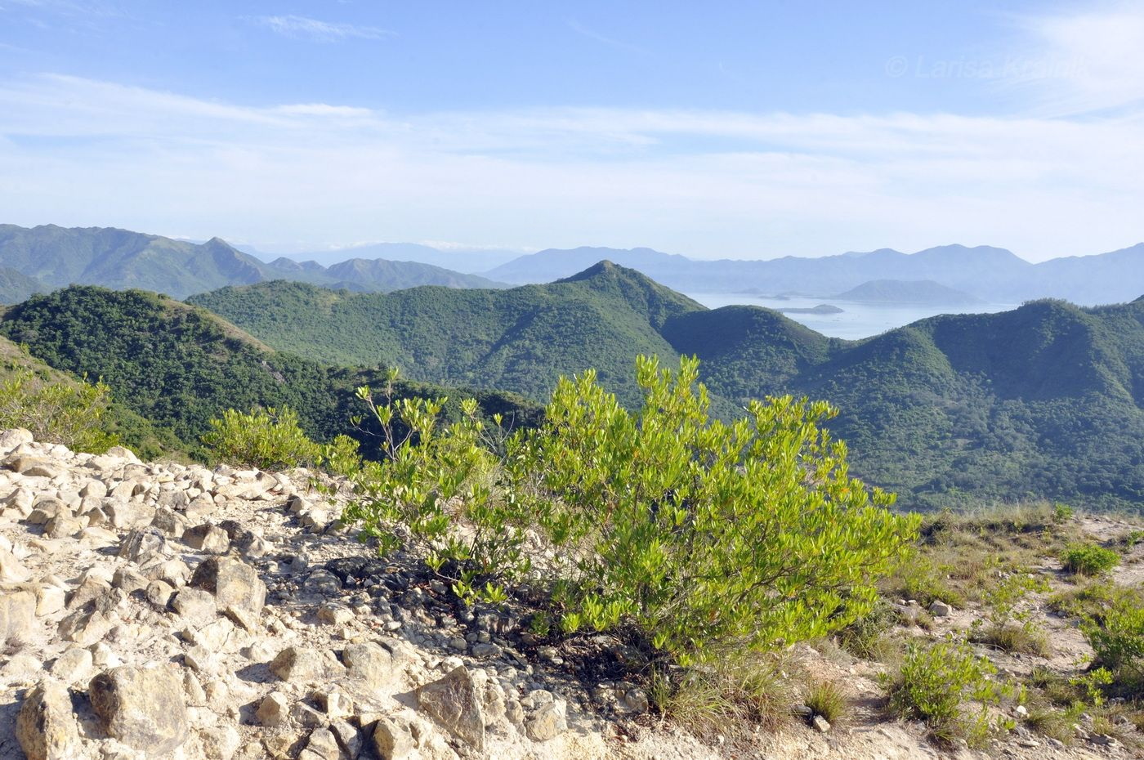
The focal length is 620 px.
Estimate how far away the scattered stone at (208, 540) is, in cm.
471.9
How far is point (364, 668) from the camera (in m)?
3.67
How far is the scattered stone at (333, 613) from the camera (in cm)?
411.3
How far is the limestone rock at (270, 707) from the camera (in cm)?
310.9
